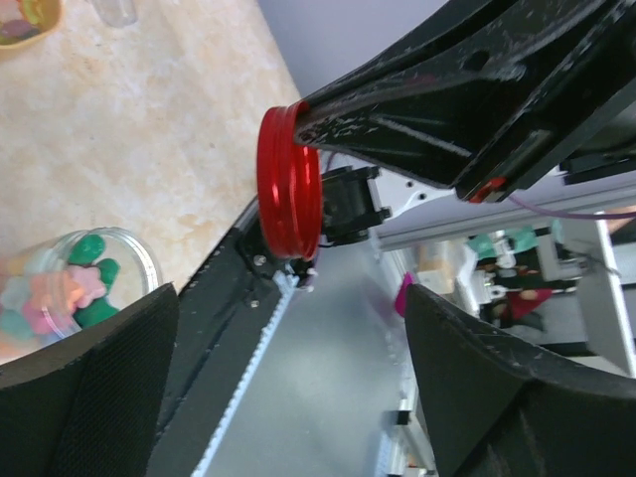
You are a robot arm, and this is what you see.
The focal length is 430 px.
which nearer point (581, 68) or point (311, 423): Point (581, 68)
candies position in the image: (27, 303)
